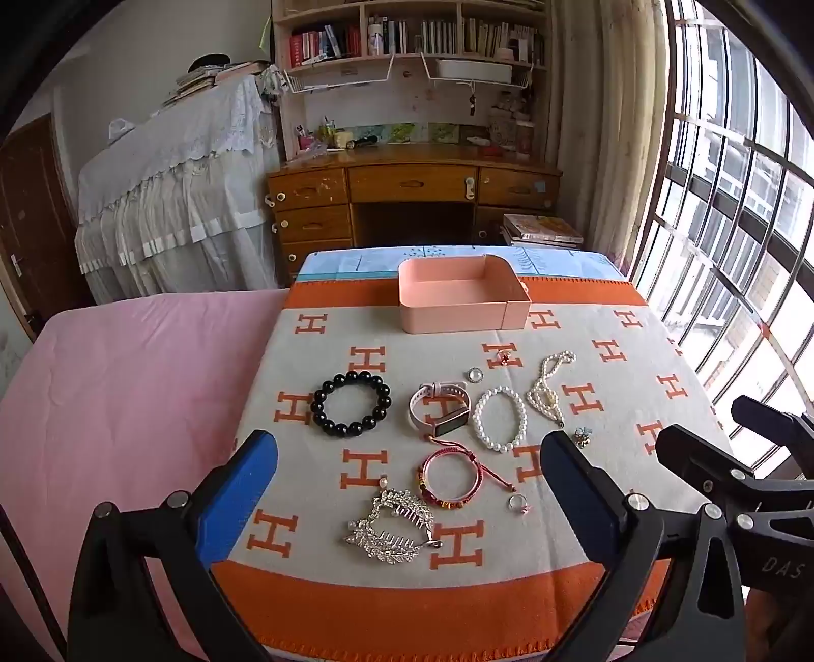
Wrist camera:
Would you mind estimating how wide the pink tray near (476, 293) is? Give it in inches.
Approximately 7.6 in.

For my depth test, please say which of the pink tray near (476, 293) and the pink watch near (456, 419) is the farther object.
The pink tray.

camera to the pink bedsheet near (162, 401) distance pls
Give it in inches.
Approximately 19.7 in.

